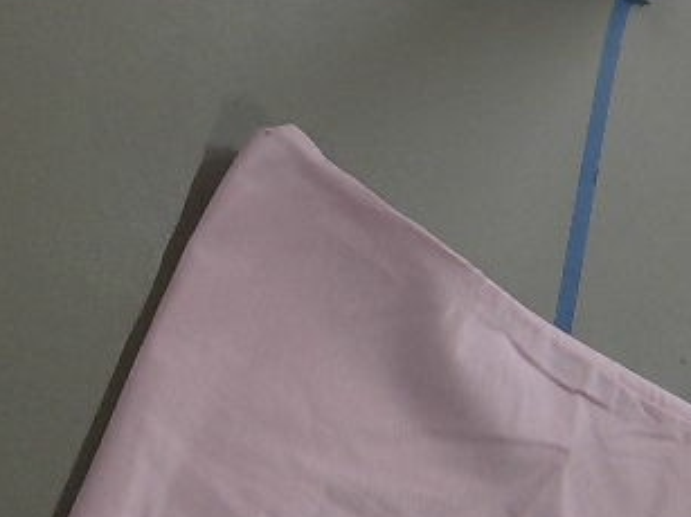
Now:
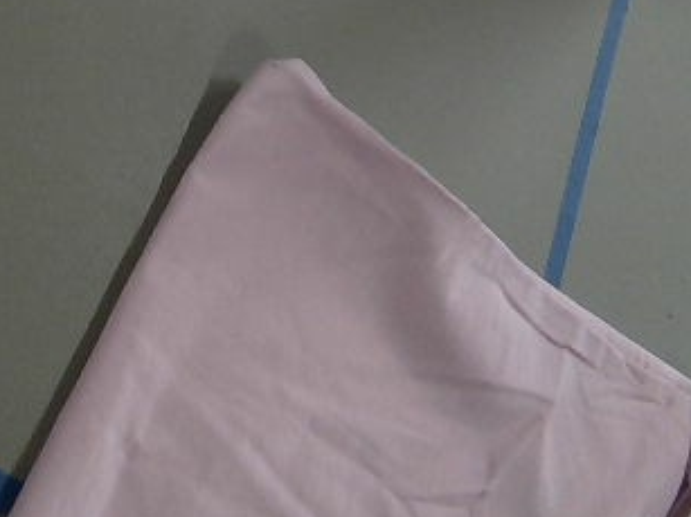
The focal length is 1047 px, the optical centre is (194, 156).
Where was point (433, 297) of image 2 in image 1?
[442, 354]
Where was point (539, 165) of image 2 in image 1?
[540, 211]
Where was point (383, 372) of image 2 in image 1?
[396, 433]
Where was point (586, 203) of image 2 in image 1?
[590, 246]
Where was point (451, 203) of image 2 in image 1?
[454, 257]
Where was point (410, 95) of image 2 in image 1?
[407, 153]
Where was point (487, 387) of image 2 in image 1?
[502, 441]
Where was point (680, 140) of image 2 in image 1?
[682, 174]
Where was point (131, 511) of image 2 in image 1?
out of view
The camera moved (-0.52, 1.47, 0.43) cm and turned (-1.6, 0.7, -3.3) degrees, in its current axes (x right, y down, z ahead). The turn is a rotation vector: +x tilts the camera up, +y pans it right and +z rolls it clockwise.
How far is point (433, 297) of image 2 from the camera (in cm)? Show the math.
Same point in image 1: (442, 354)
Lens distortion: small
With the camera's turn undone = (442, 354) rotated by (1.6, -0.7, 3.3) degrees = (416, 337)
Disparity in y = 337 - 297 = 40 px
Pixels from centre = 337 - 156 = 181 px
Depth = (focal length × move down - pixels from centre × move ahead) / disparity = (1047 × 1.47 - 181 × 0.43) / 40 = (1539.09 - 77.83) / 40 = 1461.26 / 40 = 36.5 cm
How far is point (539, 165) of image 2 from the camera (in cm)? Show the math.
Same point in image 1: (540, 211)
Lens distortion: small
With the camera's turn undone = (540, 211) rotated by (1.6, -0.7, 3.3) degrees = (523, 201)
Disparity in y = 201 - 165 = 36 px
Pixels from centre = 201 - 156 = 45 px
Depth = (focal length × move down - pixels from centre × move ahead) / disparity = (1047 × 1.47 - 45 × 0.43) / 36 = (1539.09 - 19.35) / 36 = 1519.74 / 36 = 42.2 cm
